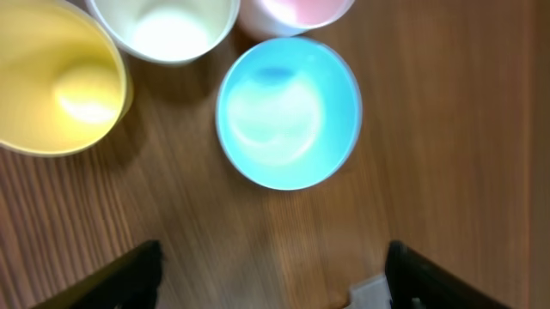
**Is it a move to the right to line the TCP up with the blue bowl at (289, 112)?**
yep

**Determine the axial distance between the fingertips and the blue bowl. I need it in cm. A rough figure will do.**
19 centimeters

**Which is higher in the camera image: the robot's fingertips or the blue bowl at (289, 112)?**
the blue bowl at (289, 112)

